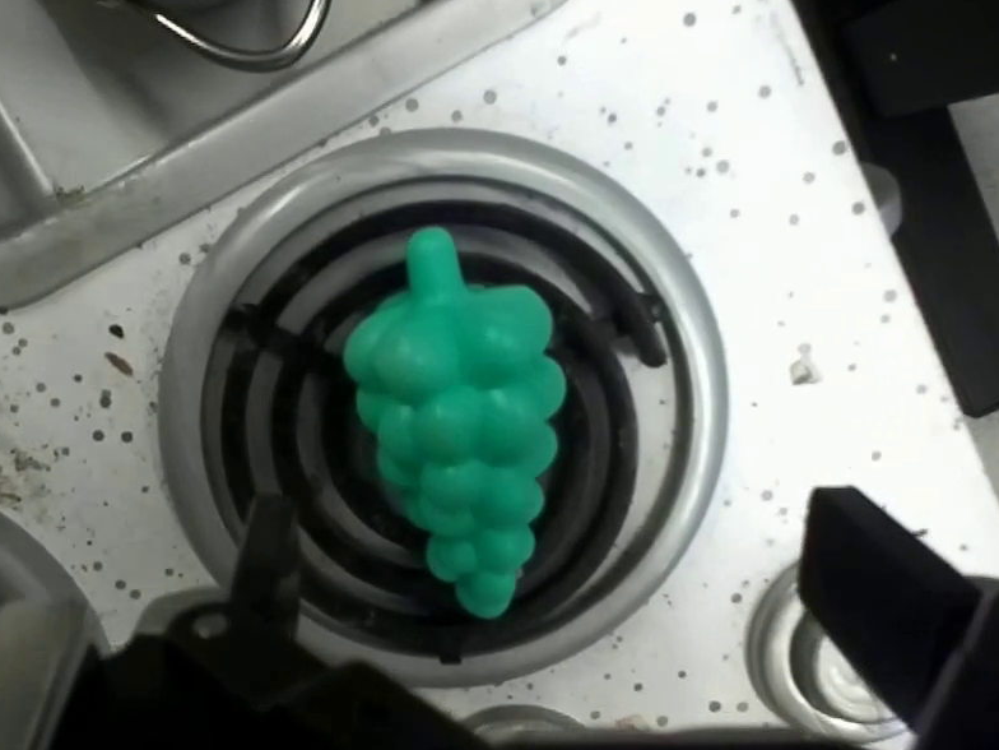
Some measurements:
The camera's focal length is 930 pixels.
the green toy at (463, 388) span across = 4 cm.
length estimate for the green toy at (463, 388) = 8 cm.
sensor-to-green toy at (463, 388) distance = 18 cm.
